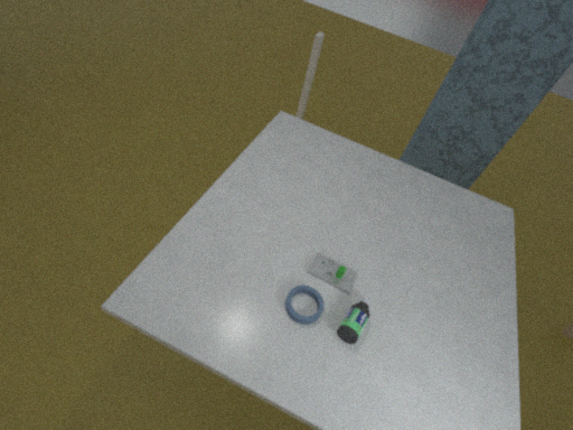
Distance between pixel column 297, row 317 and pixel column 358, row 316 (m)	0.156 m
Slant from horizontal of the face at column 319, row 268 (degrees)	1°
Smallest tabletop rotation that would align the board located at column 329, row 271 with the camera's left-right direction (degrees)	27°
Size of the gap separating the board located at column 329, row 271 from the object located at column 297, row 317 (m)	0.050 m
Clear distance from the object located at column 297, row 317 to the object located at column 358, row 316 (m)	0.053 m
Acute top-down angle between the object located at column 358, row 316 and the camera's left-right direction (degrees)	56°
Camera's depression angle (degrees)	48°
